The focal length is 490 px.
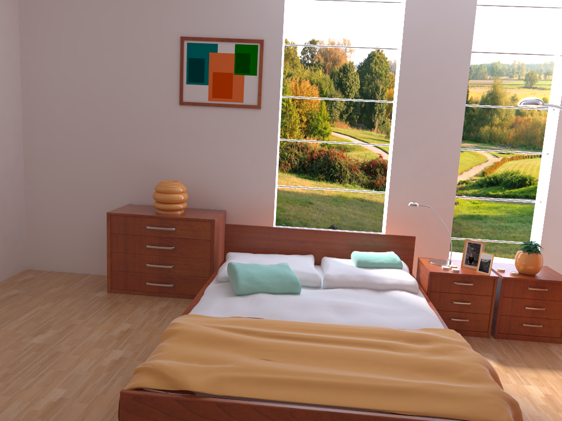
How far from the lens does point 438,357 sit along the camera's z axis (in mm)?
2117

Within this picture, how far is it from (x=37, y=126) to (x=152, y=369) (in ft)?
9.30

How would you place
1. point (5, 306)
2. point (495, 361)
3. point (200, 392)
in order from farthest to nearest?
1. point (5, 306)
2. point (495, 361)
3. point (200, 392)

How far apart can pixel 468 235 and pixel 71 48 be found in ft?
15.0

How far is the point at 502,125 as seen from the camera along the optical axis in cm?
543

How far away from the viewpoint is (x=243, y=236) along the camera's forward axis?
12.1 ft

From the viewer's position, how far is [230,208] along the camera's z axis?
3930 mm

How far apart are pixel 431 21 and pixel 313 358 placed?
271cm

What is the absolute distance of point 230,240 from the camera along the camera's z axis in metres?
3.71

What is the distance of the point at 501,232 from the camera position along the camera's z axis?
18.3 ft

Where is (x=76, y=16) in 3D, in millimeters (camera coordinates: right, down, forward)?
(-1592, -1511, 3789)

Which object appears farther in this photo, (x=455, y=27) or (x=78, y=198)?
(x=78, y=198)

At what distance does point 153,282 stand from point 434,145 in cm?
238

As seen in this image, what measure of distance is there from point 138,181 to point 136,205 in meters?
0.20

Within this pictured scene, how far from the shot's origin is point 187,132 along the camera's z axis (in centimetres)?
386

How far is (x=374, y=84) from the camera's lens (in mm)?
5696

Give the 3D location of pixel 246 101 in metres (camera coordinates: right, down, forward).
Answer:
(-0.27, -0.85, 3.78)

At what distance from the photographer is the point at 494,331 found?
3219 mm

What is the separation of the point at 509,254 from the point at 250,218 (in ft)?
10.9

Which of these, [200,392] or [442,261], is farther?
[442,261]

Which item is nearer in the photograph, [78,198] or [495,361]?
[495,361]

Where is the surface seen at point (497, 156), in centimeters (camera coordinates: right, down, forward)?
(244, -61, 549)

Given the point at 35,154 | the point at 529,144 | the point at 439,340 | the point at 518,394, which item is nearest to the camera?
the point at 439,340
